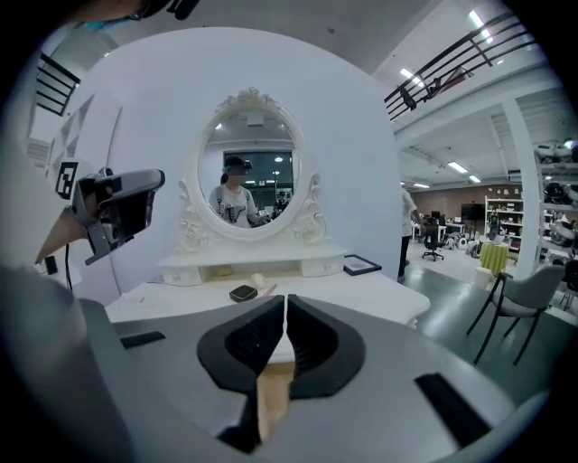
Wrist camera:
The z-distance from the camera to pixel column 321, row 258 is 48.6 centimetres.
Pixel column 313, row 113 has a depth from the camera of 54.4 centimetres.
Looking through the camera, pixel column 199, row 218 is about 51.9 centimetres away.
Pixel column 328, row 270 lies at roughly 50.1 centimetres from the camera.
